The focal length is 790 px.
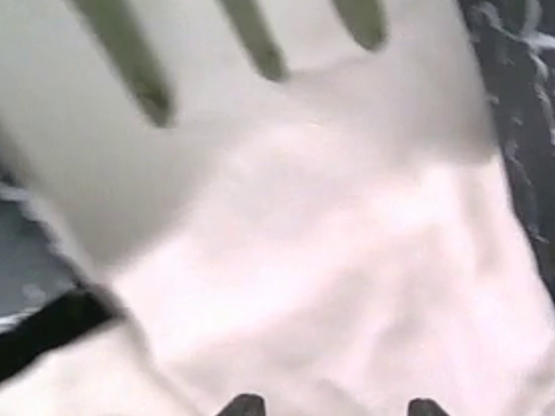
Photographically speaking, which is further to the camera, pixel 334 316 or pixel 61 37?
pixel 334 316

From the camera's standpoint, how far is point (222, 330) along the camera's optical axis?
212 millimetres

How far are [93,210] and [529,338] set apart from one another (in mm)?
170

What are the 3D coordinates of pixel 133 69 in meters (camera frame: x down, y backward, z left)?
(-0.034, -0.204, 0.035)

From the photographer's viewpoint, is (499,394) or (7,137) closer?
(7,137)

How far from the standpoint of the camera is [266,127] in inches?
8.61

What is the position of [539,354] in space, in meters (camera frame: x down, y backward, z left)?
(0.055, -0.288, -0.099)

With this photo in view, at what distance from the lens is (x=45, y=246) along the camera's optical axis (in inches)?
8.46

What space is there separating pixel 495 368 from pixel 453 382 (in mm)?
24

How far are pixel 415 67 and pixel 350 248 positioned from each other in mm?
57

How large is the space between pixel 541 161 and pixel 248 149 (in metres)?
0.137

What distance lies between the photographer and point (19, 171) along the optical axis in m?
0.210

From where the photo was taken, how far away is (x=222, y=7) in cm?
21.3

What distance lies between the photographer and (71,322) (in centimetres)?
22.0

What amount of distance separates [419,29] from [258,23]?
2.00 inches

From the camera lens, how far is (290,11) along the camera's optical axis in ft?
0.724

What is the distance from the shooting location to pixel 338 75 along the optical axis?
228mm

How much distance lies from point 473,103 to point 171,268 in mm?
116

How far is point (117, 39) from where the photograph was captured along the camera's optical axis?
0.665 feet

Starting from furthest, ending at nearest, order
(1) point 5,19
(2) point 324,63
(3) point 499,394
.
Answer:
(3) point 499,394
(2) point 324,63
(1) point 5,19

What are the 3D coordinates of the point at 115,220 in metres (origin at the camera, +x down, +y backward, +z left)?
(0.004, -0.201, 0.040)

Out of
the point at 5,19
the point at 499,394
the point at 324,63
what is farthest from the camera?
the point at 499,394
